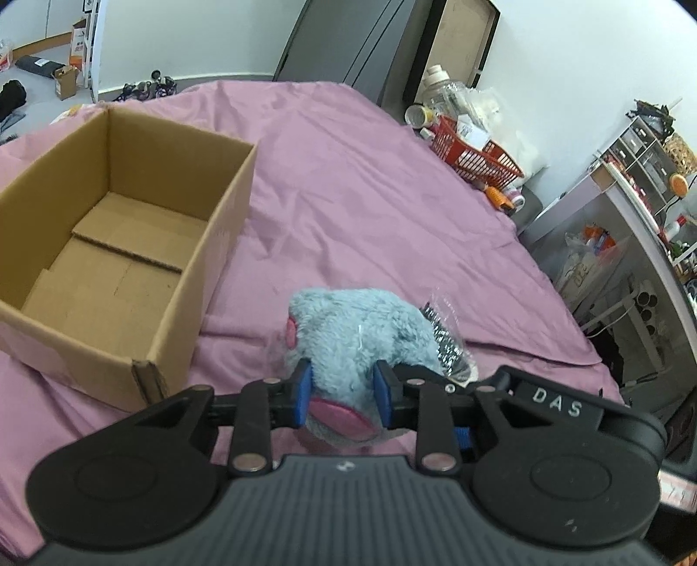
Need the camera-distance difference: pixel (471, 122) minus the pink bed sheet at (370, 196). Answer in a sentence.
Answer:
The range offset of pixel (471, 122) beyond the pink bed sheet at (370, 196) is 21.8 cm.
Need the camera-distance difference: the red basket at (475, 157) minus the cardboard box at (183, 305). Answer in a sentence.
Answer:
The range offset of the red basket at (475, 157) beyond the cardboard box at (183, 305) is 42.1 cm.
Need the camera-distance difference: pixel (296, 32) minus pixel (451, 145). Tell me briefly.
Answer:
The range offset of pixel (296, 32) beyond pixel (451, 145) is 64.7 cm.
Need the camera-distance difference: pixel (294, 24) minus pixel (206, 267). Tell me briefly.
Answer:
The range offset of pixel (294, 24) beyond pixel (206, 267) is 98.5 cm.
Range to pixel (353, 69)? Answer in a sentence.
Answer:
From the viewpoint of this photo, pixel (353, 69) is 112.1 cm away.
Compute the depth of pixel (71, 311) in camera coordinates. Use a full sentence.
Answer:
The distance between the camera and pixel (71, 311) comes out to 18.0 cm.
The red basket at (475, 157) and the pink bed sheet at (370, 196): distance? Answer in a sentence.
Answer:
The distance separating the red basket at (475, 157) and the pink bed sheet at (370, 196) is roughly 31.1 cm.
